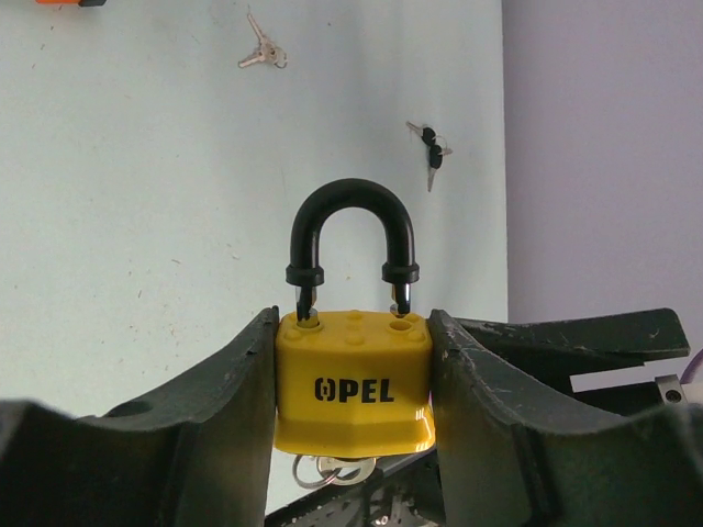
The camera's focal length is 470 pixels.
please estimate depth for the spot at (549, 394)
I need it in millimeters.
about 82 mm
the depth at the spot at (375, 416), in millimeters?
about 131 mm
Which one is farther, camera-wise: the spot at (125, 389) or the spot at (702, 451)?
the spot at (125, 389)
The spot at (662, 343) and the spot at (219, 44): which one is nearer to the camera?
the spot at (662, 343)
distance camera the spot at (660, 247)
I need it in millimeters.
about 657 mm
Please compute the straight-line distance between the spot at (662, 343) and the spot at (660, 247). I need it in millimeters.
about 555 mm
